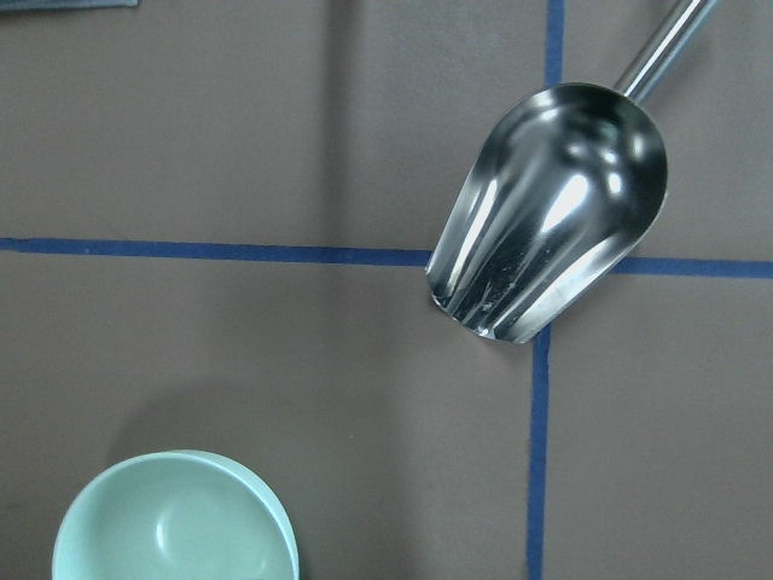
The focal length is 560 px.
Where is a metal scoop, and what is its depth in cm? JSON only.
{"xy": [562, 193], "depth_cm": 30.8}
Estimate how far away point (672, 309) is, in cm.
32.6
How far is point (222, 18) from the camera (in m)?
0.351
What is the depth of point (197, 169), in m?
0.353
